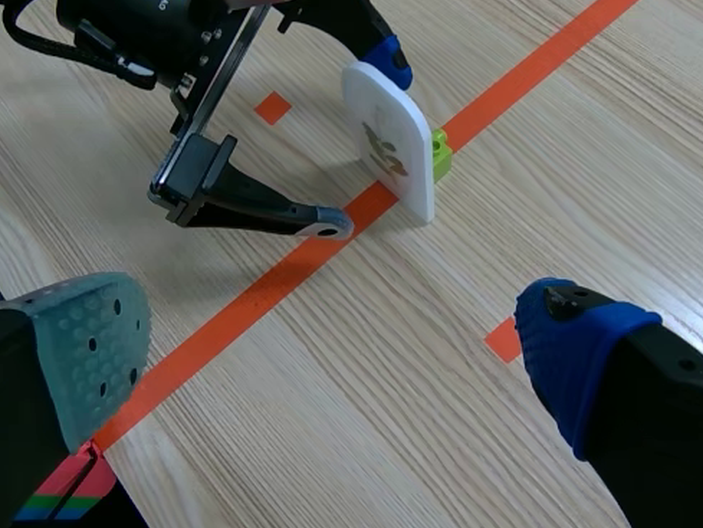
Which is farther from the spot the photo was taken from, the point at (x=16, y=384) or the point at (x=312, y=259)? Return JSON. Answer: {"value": "point at (x=312, y=259)"}
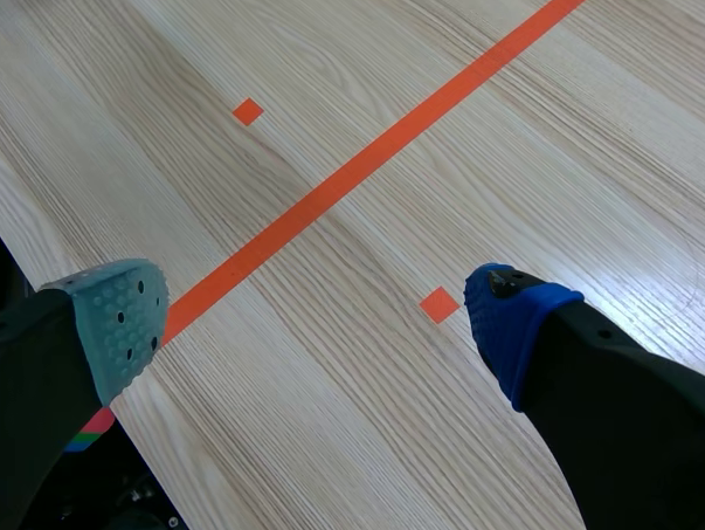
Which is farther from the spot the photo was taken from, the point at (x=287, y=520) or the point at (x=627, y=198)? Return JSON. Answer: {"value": "point at (x=627, y=198)"}
